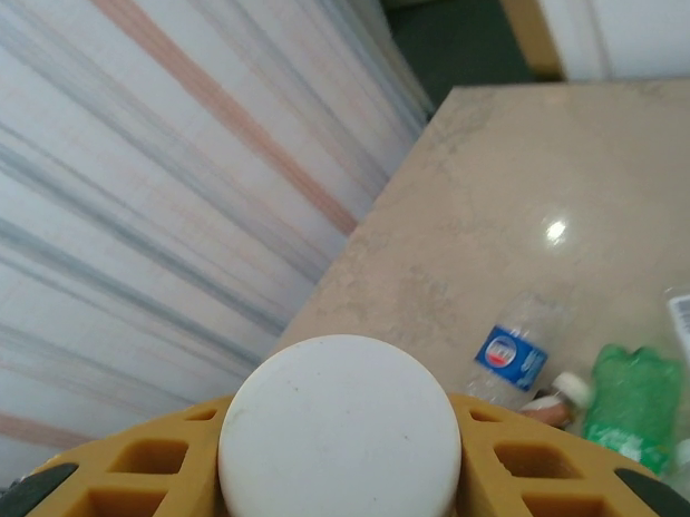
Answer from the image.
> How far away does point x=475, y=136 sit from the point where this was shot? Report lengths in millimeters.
678 mm.
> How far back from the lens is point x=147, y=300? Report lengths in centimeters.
64.2 cm.
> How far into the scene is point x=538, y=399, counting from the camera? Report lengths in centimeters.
38.8 cm.
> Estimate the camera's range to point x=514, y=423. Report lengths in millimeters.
75 mm.
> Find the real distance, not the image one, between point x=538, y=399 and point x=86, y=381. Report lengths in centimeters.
59.6 cm.
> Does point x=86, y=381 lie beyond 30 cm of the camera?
Yep.
